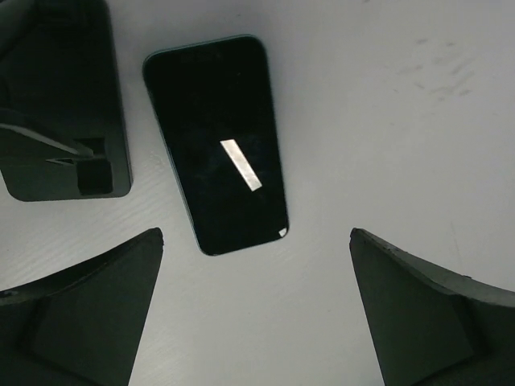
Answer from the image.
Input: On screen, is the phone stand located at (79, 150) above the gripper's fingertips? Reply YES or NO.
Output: YES
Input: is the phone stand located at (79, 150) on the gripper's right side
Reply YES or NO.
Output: NO
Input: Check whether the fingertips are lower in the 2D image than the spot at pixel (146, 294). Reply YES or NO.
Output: NO
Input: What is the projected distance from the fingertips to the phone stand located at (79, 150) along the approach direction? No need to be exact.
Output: 0.02 meters
